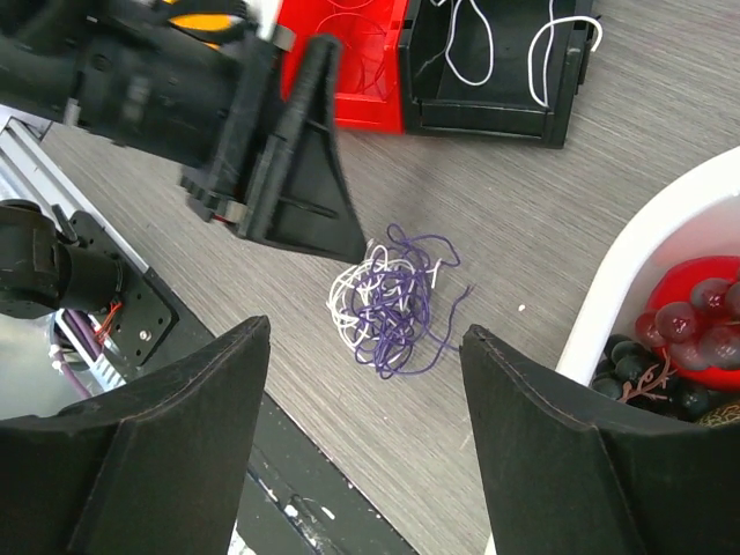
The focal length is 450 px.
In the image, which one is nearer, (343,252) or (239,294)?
(343,252)

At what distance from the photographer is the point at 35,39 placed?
15.6 cm

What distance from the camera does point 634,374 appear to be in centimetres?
24.1

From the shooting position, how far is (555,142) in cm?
31.4

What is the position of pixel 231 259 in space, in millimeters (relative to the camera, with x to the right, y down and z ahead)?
(-133, -17, 431)

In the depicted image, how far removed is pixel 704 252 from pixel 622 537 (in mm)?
215

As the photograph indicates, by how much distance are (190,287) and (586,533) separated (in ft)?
1.416

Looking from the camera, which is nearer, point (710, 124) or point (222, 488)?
point (222, 488)

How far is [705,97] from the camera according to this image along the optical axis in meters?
0.310

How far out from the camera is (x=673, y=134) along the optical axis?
0.314m

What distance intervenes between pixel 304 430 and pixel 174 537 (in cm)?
30.8

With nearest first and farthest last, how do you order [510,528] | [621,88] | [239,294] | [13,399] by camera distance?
[510,528] → [621,88] → [239,294] → [13,399]

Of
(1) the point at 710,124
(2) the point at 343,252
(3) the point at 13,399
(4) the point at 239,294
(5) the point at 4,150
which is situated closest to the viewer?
(2) the point at 343,252

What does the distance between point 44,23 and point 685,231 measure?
0.838 ft

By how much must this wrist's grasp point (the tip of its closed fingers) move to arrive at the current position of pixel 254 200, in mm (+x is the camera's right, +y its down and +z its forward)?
(-50, -52, 54)

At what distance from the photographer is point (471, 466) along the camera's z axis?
1.076 ft

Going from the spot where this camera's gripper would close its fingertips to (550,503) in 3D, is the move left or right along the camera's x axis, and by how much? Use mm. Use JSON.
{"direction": "right", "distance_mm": 33}

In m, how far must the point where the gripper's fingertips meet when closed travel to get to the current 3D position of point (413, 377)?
0.215

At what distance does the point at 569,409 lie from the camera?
0.254 ft

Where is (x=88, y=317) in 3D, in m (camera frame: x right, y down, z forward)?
(-0.315, 0.045, 0.498)

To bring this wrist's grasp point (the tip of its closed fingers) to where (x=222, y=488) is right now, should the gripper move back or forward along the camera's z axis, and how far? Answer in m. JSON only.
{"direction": "back", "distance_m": 0.044}

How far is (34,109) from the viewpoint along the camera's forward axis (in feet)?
0.576

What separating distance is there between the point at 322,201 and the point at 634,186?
0.229m

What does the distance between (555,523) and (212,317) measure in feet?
1.306

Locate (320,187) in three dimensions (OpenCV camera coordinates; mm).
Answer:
(-26, -46, 232)

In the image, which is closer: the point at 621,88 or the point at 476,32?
the point at 621,88

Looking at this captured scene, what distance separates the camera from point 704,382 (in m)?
0.236
